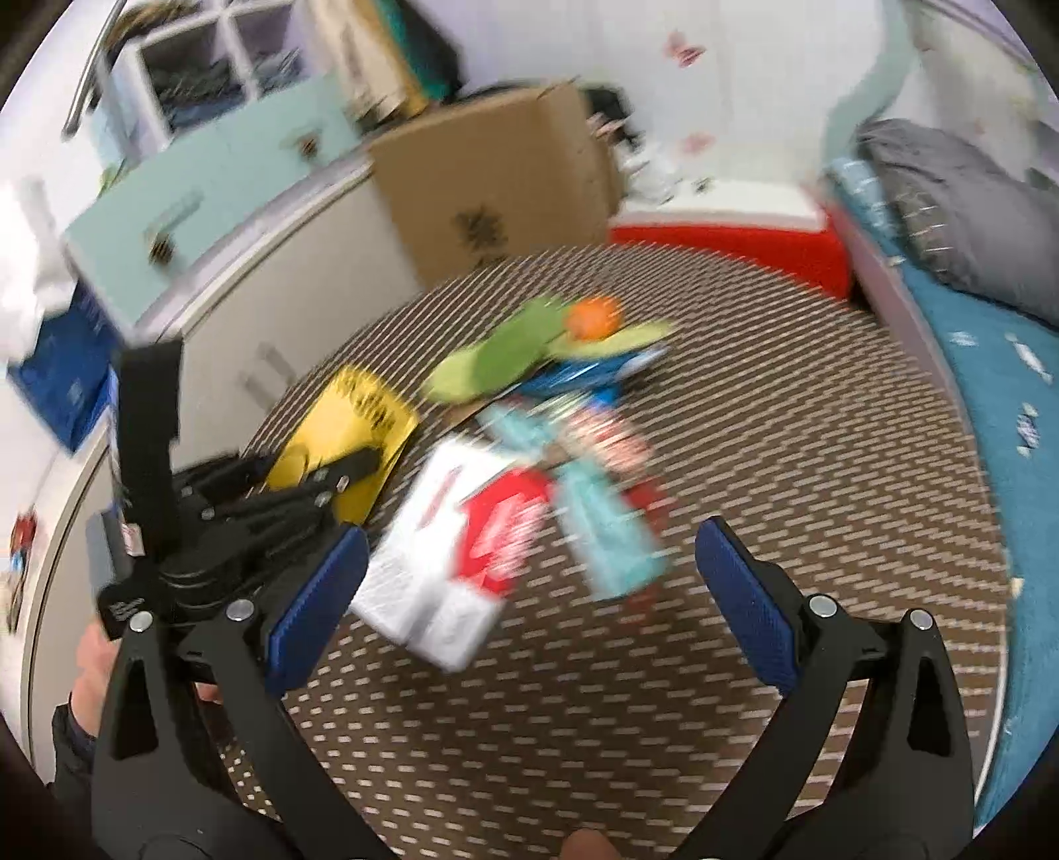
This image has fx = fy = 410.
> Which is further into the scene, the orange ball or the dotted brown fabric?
orange ball
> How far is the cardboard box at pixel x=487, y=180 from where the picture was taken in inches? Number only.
28.6
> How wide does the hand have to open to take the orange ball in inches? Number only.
1.3
